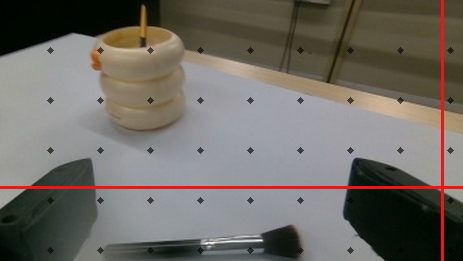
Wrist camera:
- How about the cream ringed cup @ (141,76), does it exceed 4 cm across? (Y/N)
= Y.
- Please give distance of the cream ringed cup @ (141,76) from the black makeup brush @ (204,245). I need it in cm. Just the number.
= 17.9
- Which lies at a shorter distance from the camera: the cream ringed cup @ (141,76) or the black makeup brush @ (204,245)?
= black makeup brush
